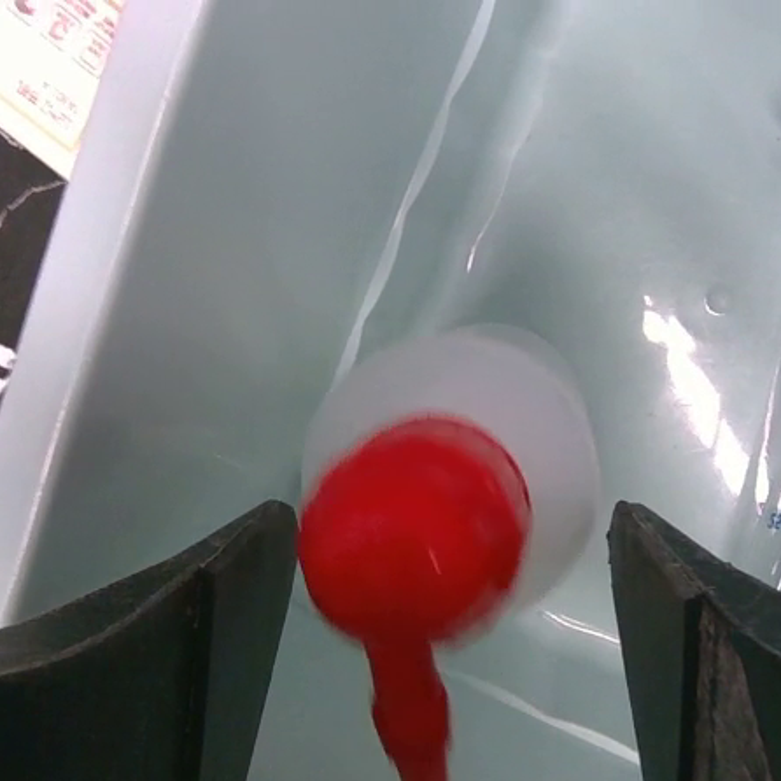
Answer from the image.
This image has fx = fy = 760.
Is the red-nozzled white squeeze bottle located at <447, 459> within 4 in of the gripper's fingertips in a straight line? yes
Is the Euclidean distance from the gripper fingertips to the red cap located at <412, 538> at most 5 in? yes
